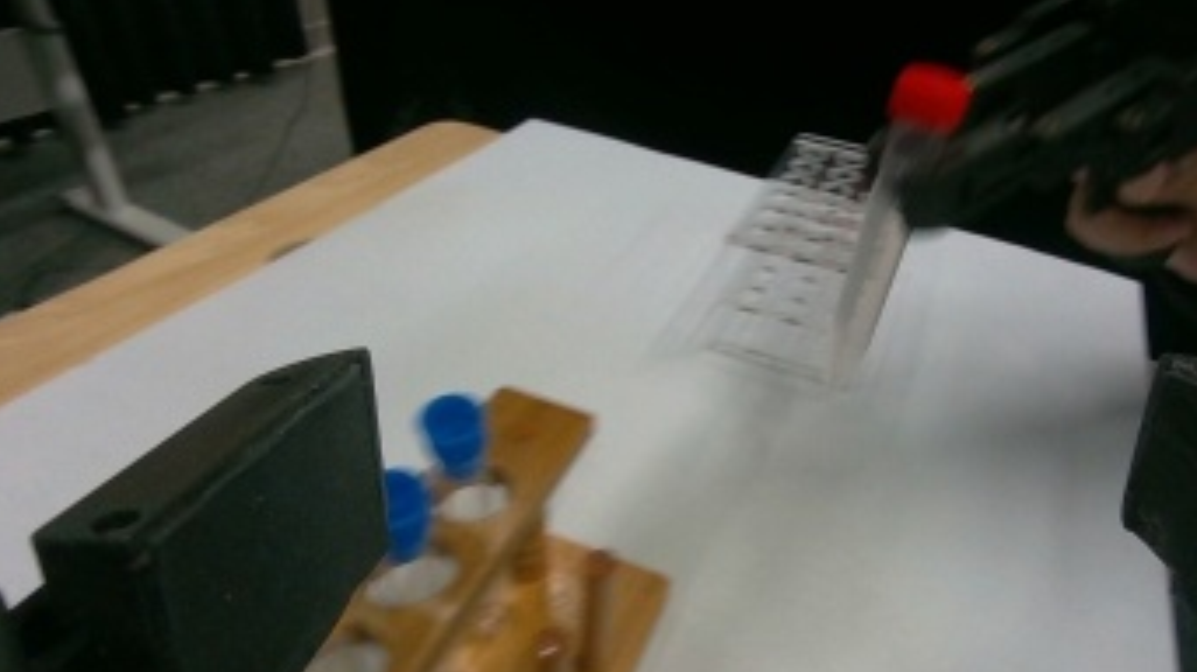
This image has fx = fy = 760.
Is the red cap at [932, 92] narrow enough for the fingers, given they open to 4.2 centimetres?
Options: No | Yes
Answer: Yes
The red cap at [932, 92] stays where it is. Does the wooden tube rack at [509, 656] need to be moved left or right to reach it?
Options: right | left
Answer: right
with the wooden tube rack at [509, 656] as reference, is the red cap at [932, 92] up or down in the image
Options: down | up
Answer: up
